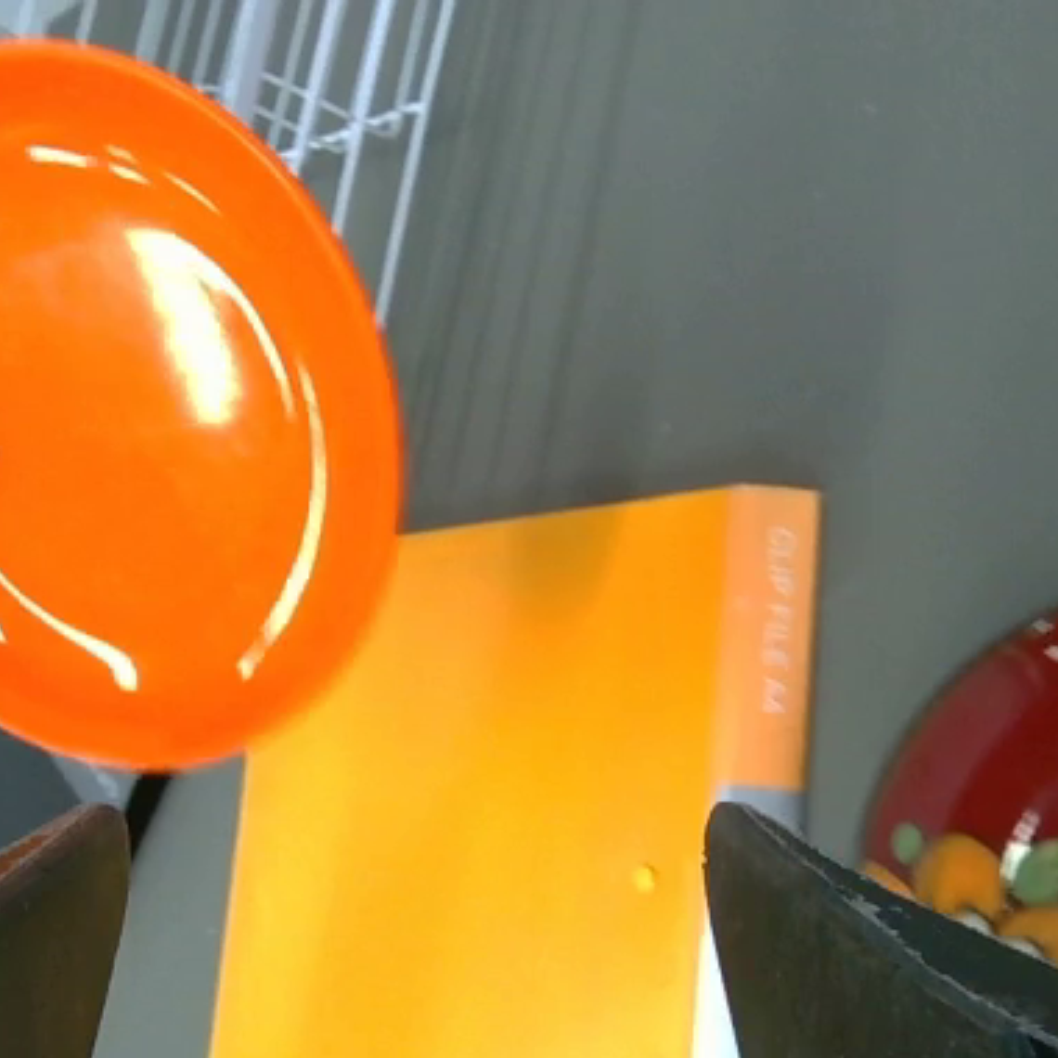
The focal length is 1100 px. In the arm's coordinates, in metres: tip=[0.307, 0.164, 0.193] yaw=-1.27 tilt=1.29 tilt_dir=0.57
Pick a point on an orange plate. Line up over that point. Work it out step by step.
Orange plate: pixel (96, 393)
Where the gripper would land: (894, 913)
Offset right in the picture ≈ -0.095 m
Offset up in the picture ≈ 0.106 m
Picture right, in the arm's axes = (cos(yaw), sin(yaw)) = (cos(-1.27), sin(-1.27)) = (0.296, -0.955)
Picture up, in the arm's axes = (-sin(yaw), cos(yaw)) = (0.955, 0.296)
Move = offset right × picture right + offset up × picture up = -0.095 × (0.296, -0.955) + 0.106 × (0.955, 0.296) = (0.073, 0.122) m
New position = tip + move = (0.307, 0.164) + (0.073, 0.122) = (0.380, 0.286) m
Distance to move = √(0.073² + 0.122²) = 0.142 m
Lined up to begin with (within 0.02 m)? 0.142 ≥ 0.02, so no
